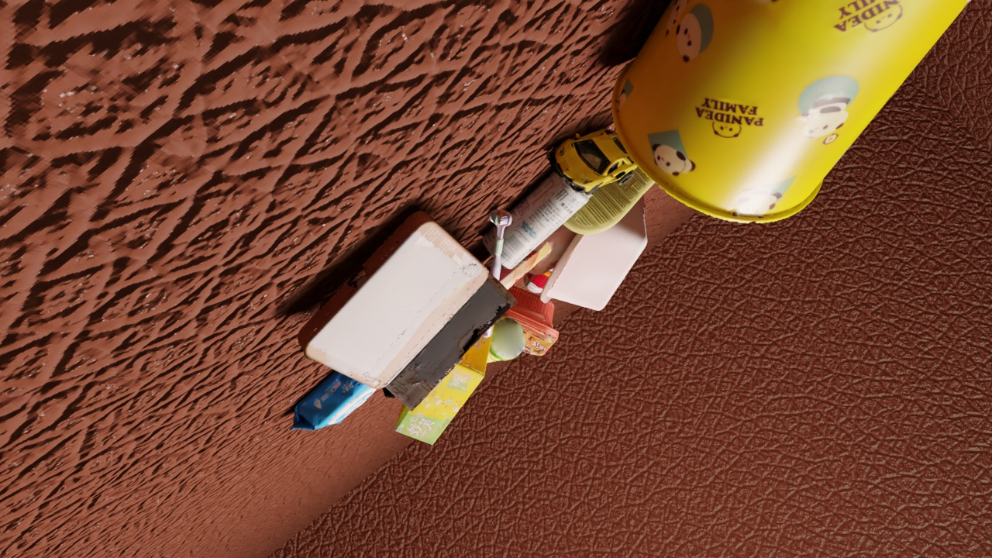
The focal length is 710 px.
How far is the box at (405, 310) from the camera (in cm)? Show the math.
Edge pixels: (464, 247), (340, 374)
Real size ≈ 19.4 cm
Size in the image = sqrt((464 - 340)^2 + (374 - 247)^2) = 177 px
Distance from the camera = focal length * real size / size in the image = 710 * 19.4 / 177 = 77.8 cm
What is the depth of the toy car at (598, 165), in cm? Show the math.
Edge pixels: (559, 174), (618, 137)
Real size ≈ 8.2 cm
Size in the image = sqrt((618 - 559)^2 + (174 - 137)^2) = 70 px
Distance from the camera = focal length * real size / size in the image = 710 * 8.2 / 70 = 83.2 cm
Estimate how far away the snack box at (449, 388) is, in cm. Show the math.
Edge pixels: (491, 329), (408, 437)
Real size ≈ 21.4 cm
Size in the image = sqrt((491 - 408)^2 + (437 - 329)^2) = 136 px
Distance from the camera = focal length * real size / size in the image = 710 * 21.4 / 136 = 111.7 cm
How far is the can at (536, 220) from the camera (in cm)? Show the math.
Edge pixels: (489, 253), (567, 182)
Real size ≈ 13.6 cm
Size in the image = sqrt((567 - 489)^2 + (253 - 182)^2) = 105 px
Distance from the camera = focal length * real size / size in the image = 710 * 13.6 / 105 = 92.0 cm
